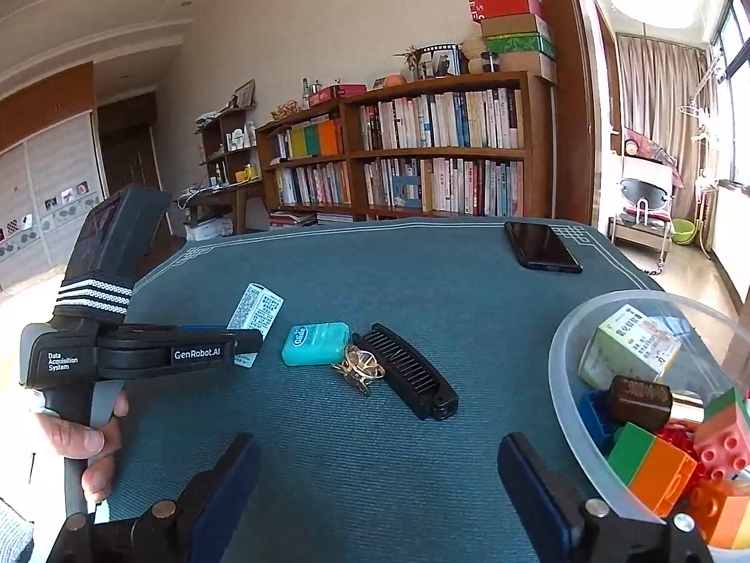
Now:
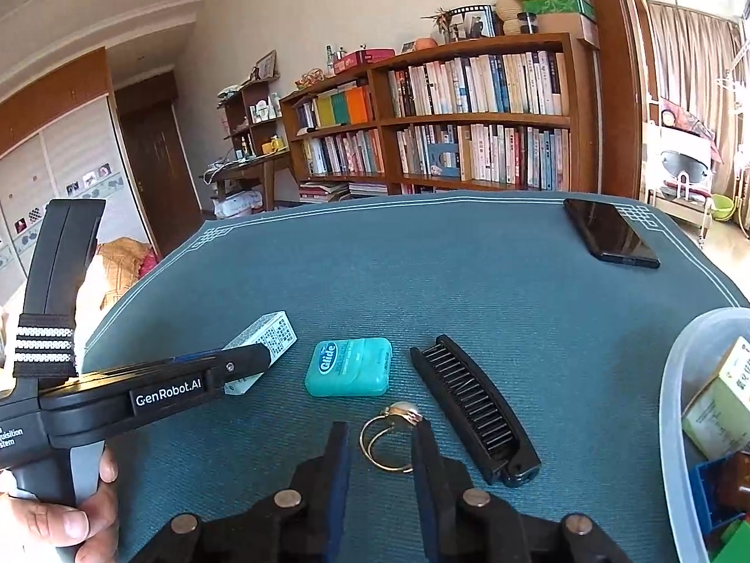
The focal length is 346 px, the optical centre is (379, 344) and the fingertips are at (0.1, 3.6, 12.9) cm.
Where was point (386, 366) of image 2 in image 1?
[344, 341]
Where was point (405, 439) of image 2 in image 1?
[357, 393]
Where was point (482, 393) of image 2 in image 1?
[409, 358]
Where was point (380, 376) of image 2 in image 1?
[339, 347]
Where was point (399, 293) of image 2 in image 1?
[357, 294]
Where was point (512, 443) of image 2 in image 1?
[435, 387]
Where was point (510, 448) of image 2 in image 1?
[433, 389]
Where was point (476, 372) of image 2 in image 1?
[405, 346]
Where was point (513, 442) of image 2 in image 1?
[435, 386]
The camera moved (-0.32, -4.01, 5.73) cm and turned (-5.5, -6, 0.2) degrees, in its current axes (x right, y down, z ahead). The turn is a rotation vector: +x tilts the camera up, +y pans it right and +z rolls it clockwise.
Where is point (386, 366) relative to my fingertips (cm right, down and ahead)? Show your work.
Same point in image 1: (344, 341)
Lens distortion: small
Corrected for the turn = (344, 341) rotated by (5.5, 6, -0.2) degrees = (380, 308)
Shift in y = 308 - 366 = -58 px
Pixels from centre = 308 - 344 = -36 px
Depth = (focal length * move down - pixels from centre * move ahead) / shift = (346 * (-4.01) - (-36) * 5.73) / (-58) = (-1387.46 - (-206.28)) / (-58) = -1181.18 / (-58) = 20.4 cm
Right of the camera = (x - centre x) * depth / focal length = (386 - 379) * 20.4 / 346 = 0.4 cm
Down from the camera = (y - centre y) * depth / focal length = (366 - 344) * 20.4 / 346 = 1.3 cm
From the fingertips = (right, down, depth) - fingertips = (0.4, 1.3, 20.4) - (0.1, 3.6, 12.9) = (0.3, -2.3, 7.5) cm
Between the fingers? no
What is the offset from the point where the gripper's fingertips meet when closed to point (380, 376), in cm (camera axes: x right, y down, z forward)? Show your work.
Same point in image 1: (339, 347)
Lens distortion: small
Corrected for the turn = (339, 347) rotated by (5.5, 6, -0.2) degrees = (375, 314)
Shift in y = 314 - 376 = -62 px
Pixels from centre = 314 - 344 = -30 px
Depth = (focal length * move down - pixels from centre * move ahead) / shift = (346 * (-4.01) - (-30) * 5.73) / (-62) = (-1387.46 - (-171.9)) / (-62) = -1215.56 / (-62) = 19.6 cm
Right of the camera = (x - centre x) * depth / focal length = (380 - 379) * 19.6 / 346 = 0.1 cm
Down from the camera = (y - centre y) * depth / focal length = (376 - 344) * 19.6 / 346 = 1.8 cm
From the fingertips = (right, down, depth) - fingertips = (0.1, 1.8, 19.6) - (0.1, 3.6, 12.9) = (0.0, -1.8, 6.7) cm
Between the fingers? no
